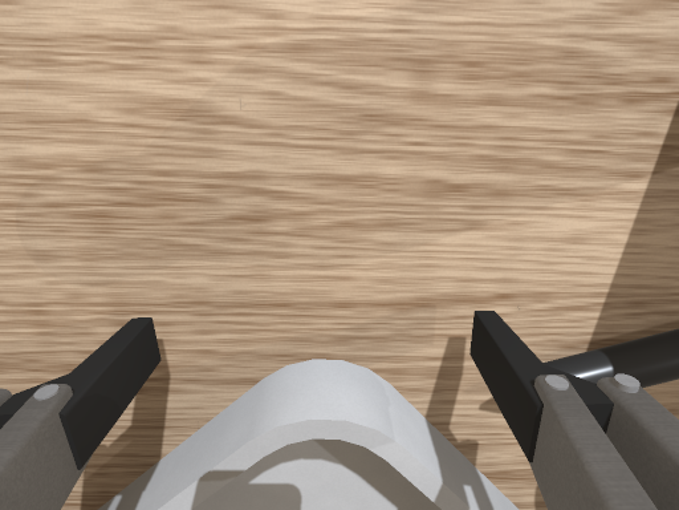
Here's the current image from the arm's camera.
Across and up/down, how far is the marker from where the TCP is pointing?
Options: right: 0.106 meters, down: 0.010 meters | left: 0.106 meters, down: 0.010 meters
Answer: right: 0.106 meters, down: 0.010 meters
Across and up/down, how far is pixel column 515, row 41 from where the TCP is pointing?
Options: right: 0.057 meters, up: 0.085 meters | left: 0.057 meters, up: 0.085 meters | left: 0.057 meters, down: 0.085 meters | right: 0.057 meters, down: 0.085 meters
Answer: right: 0.057 meters, up: 0.085 meters
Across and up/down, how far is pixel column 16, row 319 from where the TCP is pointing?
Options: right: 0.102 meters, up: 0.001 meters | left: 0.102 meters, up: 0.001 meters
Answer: left: 0.102 meters, up: 0.001 meters
